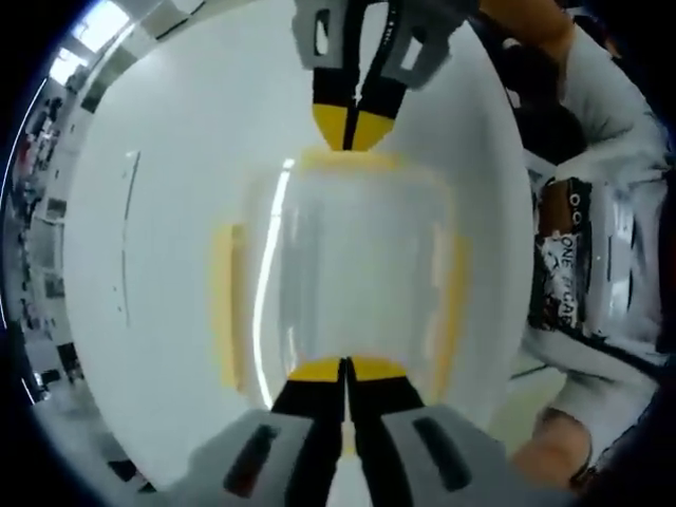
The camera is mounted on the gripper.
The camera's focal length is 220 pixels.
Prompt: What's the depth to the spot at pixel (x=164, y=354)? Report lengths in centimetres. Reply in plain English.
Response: The spot at pixel (x=164, y=354) sits 21.6 centimetres from the camera.

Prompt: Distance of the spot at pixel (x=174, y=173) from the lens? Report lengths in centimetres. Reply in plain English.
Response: The estimated depth of the spot at pixel (x=174, y=173) from the camera is 21.7 centimetres.

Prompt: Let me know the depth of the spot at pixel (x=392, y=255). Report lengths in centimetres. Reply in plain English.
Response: The camera is separated from the spot at pixel (x=392, y=255) by 19.6 centimetres.

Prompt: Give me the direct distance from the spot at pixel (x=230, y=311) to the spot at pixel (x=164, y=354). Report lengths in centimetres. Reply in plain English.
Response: Measured point to point, the spot at pixel (x=230, y=311) and the spot at pixel (x=164, y=354) are 16.1 centimetres apart.

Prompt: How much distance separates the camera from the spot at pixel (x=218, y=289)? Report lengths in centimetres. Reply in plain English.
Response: The spot at pixel (x=218, y=289) has a depth from the camera of 20.9 centimetres.

